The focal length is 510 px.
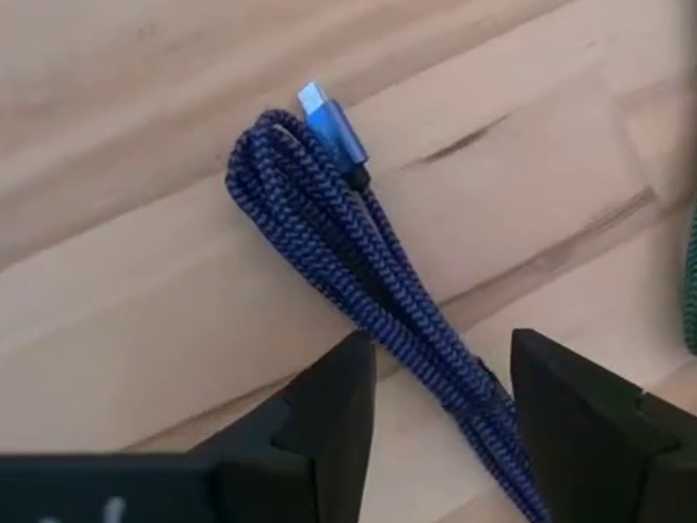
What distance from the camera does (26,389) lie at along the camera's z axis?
0.435ft

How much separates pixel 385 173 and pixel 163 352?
0.242 feet

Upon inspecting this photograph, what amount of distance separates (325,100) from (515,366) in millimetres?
81

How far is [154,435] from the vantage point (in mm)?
135

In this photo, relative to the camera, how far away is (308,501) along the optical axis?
0.056 metres

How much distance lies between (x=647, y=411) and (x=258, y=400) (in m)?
0.097

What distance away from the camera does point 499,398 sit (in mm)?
137

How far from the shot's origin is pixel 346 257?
13.0 cm

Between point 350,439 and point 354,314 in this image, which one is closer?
point 350,439

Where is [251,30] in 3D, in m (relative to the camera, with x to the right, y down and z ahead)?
(-0.025, -0.059, 0.135)

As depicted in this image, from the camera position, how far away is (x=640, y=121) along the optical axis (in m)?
0.144

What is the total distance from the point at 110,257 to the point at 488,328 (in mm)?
101

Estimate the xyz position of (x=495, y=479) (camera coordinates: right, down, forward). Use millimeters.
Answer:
(42, 62, 141)

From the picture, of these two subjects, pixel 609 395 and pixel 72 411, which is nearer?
pixel 609 395

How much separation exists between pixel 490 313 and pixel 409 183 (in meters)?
0.043

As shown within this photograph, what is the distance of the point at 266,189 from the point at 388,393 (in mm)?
63

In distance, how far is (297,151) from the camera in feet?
0.406

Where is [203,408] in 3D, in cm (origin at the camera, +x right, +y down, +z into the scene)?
(-3.7, 3.8, 13.6)

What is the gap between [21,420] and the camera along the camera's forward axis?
13.3 centimetres

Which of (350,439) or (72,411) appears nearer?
(350,439)

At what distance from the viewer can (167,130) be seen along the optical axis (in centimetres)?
13.4
